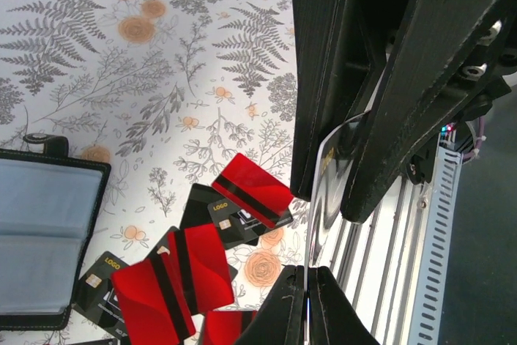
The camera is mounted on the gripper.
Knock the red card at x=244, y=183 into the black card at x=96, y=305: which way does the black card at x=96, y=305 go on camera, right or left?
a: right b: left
b: left
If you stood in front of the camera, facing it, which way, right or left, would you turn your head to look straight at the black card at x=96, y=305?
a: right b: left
a: right
